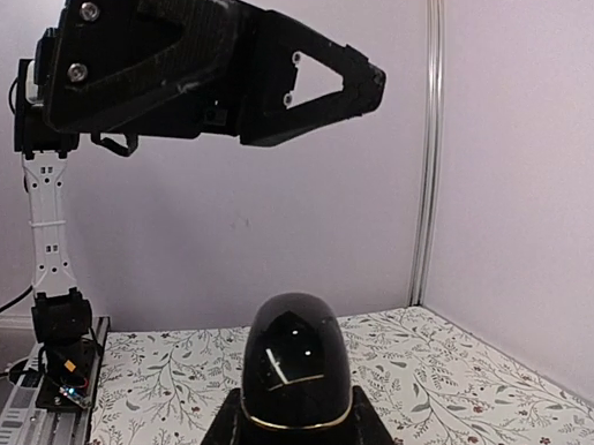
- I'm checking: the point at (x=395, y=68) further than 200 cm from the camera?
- no
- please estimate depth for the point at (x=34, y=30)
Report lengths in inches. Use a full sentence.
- The camera sees the point at (x=34, y=30) at a depth of 22 in.
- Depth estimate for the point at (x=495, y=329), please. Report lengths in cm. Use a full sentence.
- The depth of the point at (x=495, y=329) is 72 cm.
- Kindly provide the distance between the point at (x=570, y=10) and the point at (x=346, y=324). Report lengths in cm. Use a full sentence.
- The distance from the point at (x=570, y=10) to the point at (x=346, y=324) is 76 cm.
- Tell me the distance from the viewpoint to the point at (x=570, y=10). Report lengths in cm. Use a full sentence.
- The distance between the lens and the point at (x=570, y=10) is 51 cm.
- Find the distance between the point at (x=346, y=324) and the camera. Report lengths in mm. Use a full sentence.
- The depth of the point at (x=346, y=324) is 804 mm.
